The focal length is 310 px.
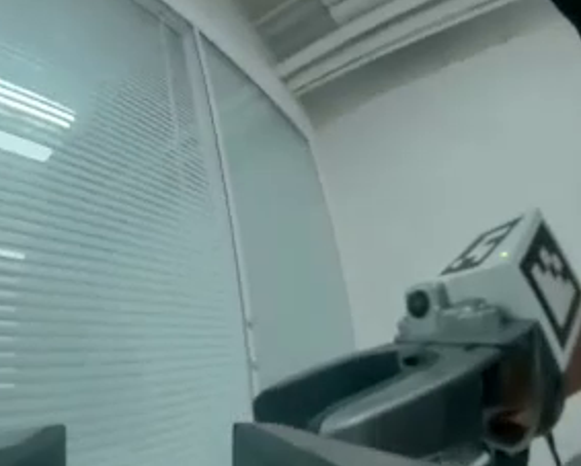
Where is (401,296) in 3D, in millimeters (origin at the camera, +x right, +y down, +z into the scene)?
(592, 317, 1724)

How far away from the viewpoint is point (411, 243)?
1803 millimetres

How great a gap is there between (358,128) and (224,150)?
1.390m

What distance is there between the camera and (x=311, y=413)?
180 millimetres

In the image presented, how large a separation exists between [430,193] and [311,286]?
994mm

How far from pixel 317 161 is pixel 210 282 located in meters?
1.607

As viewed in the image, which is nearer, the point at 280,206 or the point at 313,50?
the point at 280,206

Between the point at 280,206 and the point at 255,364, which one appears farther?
the point at 280,206

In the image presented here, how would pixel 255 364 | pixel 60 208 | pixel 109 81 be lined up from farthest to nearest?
pixel 255 364 > pixel 109 81 > pixel 60 208

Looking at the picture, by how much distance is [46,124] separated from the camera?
41.1 centimetres

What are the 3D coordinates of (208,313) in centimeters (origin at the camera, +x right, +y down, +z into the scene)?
(-17.3, 17.7, 66.0)

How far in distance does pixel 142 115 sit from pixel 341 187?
5.009ft

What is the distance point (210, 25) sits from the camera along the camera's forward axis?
129.0 cm

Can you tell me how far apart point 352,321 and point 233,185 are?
1.134 m

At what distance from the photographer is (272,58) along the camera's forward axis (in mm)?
2070

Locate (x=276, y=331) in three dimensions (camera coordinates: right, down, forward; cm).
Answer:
(-3.2, 29.0, 92.2)

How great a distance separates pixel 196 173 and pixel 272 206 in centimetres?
42.9

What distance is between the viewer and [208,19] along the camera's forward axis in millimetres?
1308

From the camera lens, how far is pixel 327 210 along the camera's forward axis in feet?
6.386

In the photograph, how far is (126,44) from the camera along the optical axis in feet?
2.344

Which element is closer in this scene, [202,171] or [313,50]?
[202,171]

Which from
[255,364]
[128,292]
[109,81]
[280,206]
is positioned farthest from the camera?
[280,206]

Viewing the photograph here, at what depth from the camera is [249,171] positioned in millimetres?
1104
